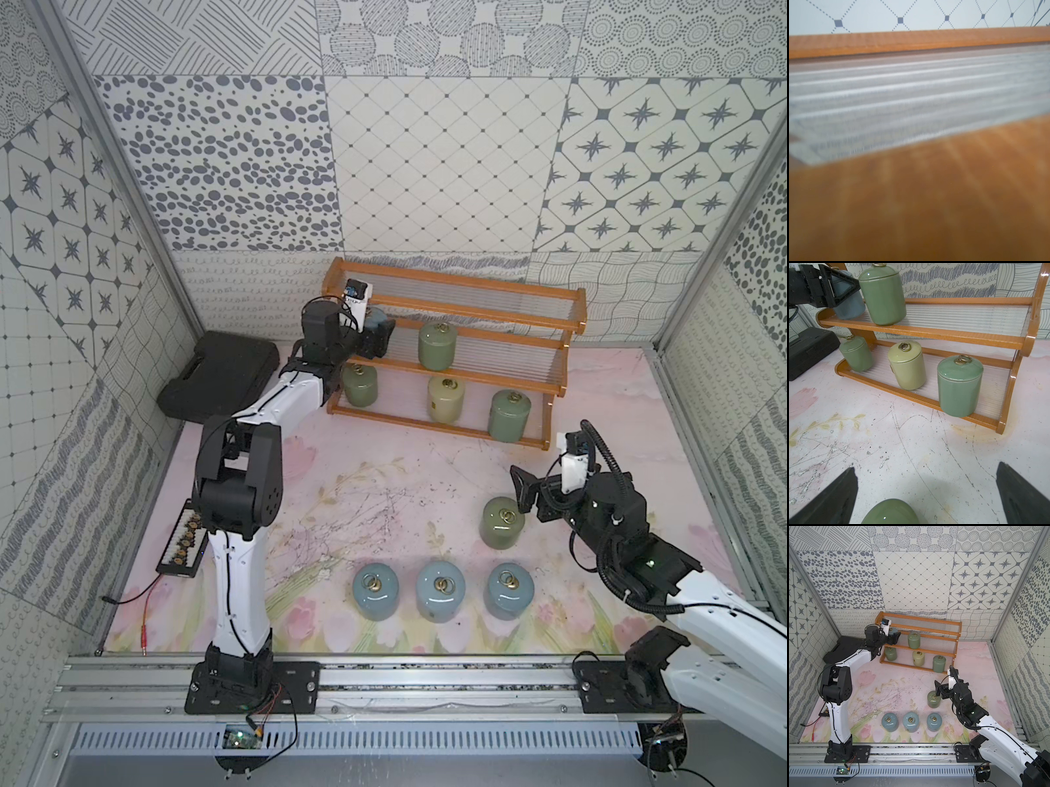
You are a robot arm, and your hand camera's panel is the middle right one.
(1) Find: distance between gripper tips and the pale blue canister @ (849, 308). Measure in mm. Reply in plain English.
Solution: It's 393 millimeters.
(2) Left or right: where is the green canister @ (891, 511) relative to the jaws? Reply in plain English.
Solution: Left!
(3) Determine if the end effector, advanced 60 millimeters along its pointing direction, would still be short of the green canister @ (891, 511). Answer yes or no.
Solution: No
